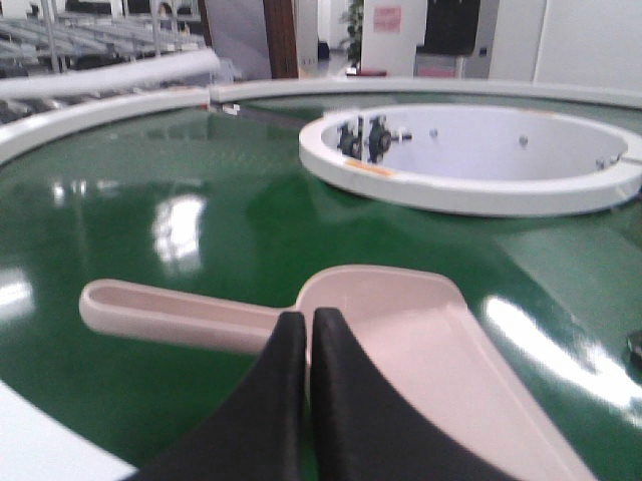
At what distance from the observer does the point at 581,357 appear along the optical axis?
379 millimetres

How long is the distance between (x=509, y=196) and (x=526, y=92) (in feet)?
3.69

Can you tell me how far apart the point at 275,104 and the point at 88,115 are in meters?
0.52

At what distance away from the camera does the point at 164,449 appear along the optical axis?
299 mm

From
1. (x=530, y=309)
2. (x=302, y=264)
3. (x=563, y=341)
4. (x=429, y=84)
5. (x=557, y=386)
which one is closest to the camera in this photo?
(x=557, y=386)

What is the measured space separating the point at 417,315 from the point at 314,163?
390mm

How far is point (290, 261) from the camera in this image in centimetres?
52.3

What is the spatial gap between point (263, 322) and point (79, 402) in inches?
5.62

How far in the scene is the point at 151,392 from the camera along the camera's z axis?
34.2 cm

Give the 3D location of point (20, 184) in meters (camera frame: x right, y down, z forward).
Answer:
(-0.419, -0.052, 0.731)

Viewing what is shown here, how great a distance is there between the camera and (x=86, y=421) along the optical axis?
0.32 meters

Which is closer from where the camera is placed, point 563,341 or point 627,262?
point 563,341

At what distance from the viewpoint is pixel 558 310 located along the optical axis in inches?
17.27

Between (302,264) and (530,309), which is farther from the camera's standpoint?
(302,264)

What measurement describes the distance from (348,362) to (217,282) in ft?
1.32

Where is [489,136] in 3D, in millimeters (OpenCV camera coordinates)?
(418, -193, 1142)

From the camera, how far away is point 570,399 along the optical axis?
0.34 metres

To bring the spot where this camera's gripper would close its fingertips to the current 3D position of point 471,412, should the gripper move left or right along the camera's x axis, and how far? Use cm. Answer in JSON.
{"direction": "right", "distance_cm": 10.7}

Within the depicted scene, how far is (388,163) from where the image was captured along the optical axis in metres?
1.15

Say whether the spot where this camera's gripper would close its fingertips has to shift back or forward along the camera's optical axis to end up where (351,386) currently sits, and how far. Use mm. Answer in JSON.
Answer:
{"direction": "back", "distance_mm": 39}

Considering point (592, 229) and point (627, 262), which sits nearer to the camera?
point (627, 262)

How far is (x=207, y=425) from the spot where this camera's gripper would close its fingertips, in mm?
53

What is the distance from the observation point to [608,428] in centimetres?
31.5

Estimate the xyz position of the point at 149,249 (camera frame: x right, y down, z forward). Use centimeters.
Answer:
(-17.2, 3.1, 54.4)

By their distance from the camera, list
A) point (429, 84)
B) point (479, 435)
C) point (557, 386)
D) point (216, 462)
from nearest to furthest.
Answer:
point (216, 462), point (479, 435), point (557, 386), point (429, 84)

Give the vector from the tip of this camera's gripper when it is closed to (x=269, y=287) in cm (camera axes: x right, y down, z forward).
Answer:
(-3.6, 3.4, 35.3)
